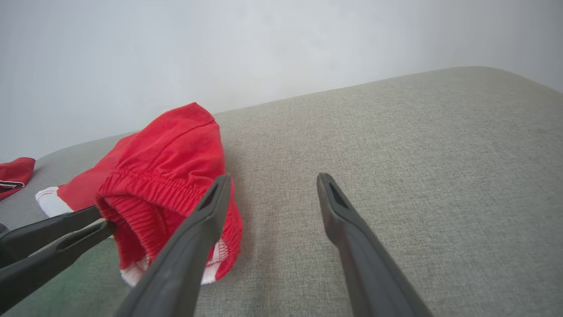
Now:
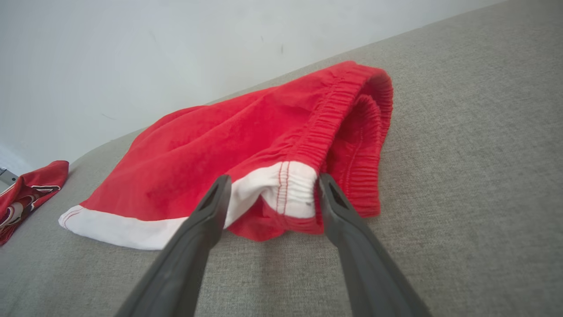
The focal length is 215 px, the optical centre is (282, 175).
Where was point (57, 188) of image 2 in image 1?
[21, 185]
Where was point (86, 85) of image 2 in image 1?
[63, 85]
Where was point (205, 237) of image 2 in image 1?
on the gripper
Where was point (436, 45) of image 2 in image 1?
[376, 101]
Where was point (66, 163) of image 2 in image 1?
[32, 160]
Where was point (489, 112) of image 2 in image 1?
[399, 156]
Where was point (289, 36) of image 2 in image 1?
[268, 72]
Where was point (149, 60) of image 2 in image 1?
[134, 72]
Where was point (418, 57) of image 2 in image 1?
[362, 109]
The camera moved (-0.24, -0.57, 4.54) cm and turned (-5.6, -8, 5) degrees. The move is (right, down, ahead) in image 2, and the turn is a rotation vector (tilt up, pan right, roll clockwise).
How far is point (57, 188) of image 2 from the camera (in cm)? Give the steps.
Same point in image 1: (21, 185)
Lens distortion: too large to triangulate
Estimated depth ~ 35.4 cm
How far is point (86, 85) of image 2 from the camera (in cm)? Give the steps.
Same point in image 1: (63, 85)
Lens distortion: too large to triangulate
Estimated depth ~ 56.8 cm
